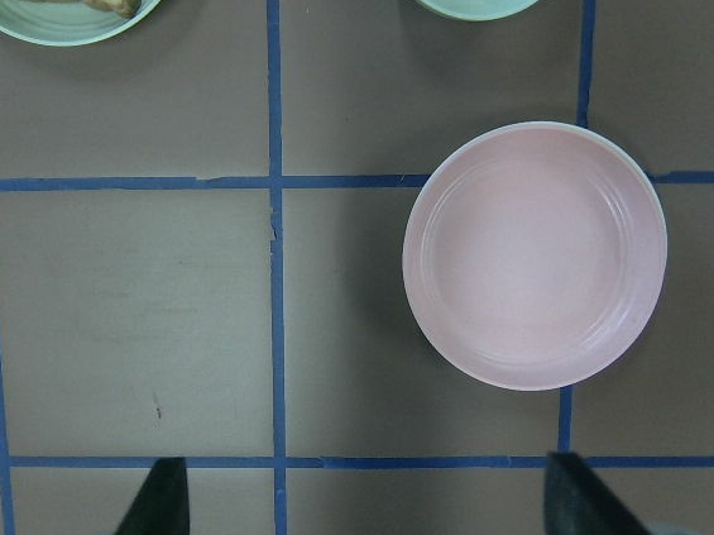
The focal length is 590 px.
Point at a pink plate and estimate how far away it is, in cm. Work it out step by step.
Position in the image: (536, 239)
Edge pixels: (535, 123), (535, 388)
Size in the image = 388 - 123 = 265 px
True size ≈ 20.7 cm
Distance = focal length * true size / size in the image = 590 * 20.7 / 265 = 46.1 cm
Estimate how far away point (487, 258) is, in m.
0.472
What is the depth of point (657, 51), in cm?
45.2
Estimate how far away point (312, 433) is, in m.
0.501
